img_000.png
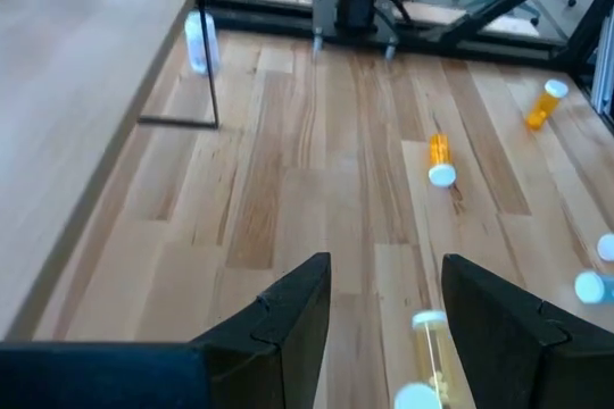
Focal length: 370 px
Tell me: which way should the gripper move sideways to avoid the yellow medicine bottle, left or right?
left
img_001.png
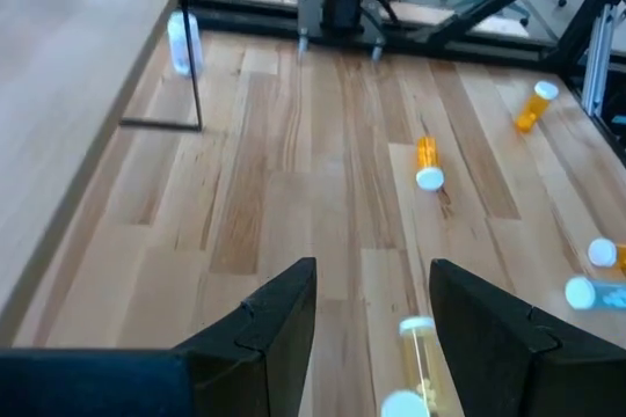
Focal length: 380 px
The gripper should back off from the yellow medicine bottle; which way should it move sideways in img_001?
left
